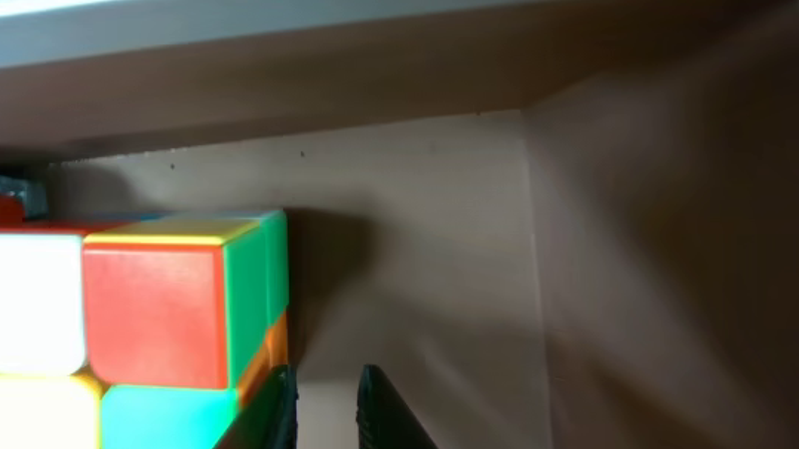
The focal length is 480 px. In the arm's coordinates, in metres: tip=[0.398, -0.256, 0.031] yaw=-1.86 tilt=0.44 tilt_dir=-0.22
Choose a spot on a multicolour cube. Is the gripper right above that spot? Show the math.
Multicolour cube: at (120, 320)
Spot straight below the gripper: (332, 339)
Error right in the image ≈ -0.031 m
Error up in the image ≈ 0.018 m
Image right, in the arm's axes = (cos(yaw), sin(yaw)) = (cos(-1.86), sin(-1.86)) = (-0.285, -0.958)
Image up, in the arm's axes = (-sin(yaw), cos(yaw)) = (0.958, -0.285)
Move = error right · image right + error up · image up = -0.031 · (-0.285, -0.958) + 0.018 · (0.958, -0.285) = (0.026, 0.025) m
New position = tip + move = (0.398, -0.256) + (0.026, 0.025) = (0.424, -0.231) m
Length of the move = √(0.026² + 0.025²) = 0.036 m
Lined up (within 0.02 m)? 0.036 ≥ 0.02, so no
